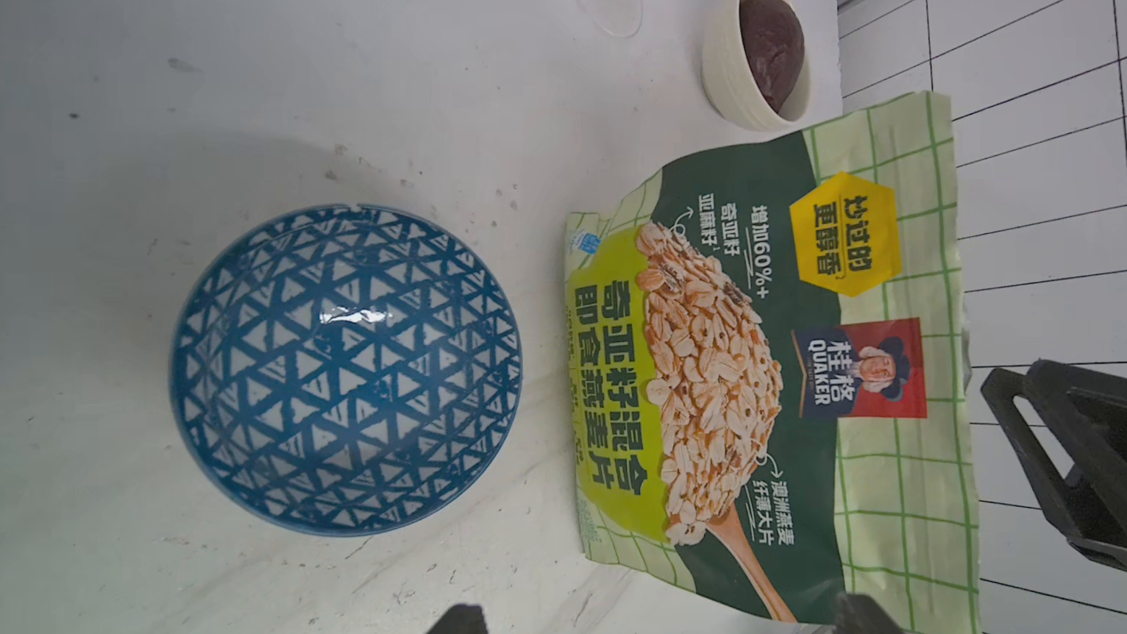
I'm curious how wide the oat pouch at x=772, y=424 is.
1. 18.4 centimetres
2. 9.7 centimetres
1.
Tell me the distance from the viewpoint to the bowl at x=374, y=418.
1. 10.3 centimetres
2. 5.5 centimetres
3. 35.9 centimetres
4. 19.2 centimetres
4.
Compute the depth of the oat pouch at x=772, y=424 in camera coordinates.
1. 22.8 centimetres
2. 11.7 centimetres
1.
